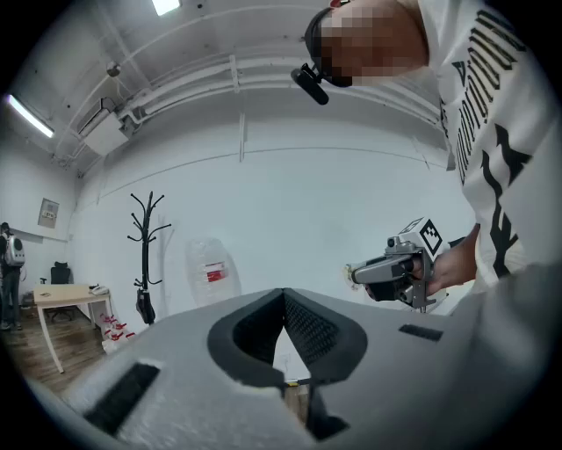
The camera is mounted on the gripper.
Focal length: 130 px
Input: Compute the depth of the spot at pixel 262,192 in camera coordinates. I need it in mm. No need to be exact. Return JSON.
Output: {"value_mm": 1057}
Input: Compute the depth of the spot at pixel 185,293 in camera coordinates. I need it in mm. No need to be exact. Return JSON.
Output: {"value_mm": 881}
Input: Compute the depth of the spot at pixel 351,161 in camera coordinates. I need it in mm. No need to be exact. Return JSON.
Output: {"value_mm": 1123}
Input: Compute the depth of the spot at pixel 186,167 in camera coordinates. I need it in mm. No need to be exact. Return JSON.
Output: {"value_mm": 1127}
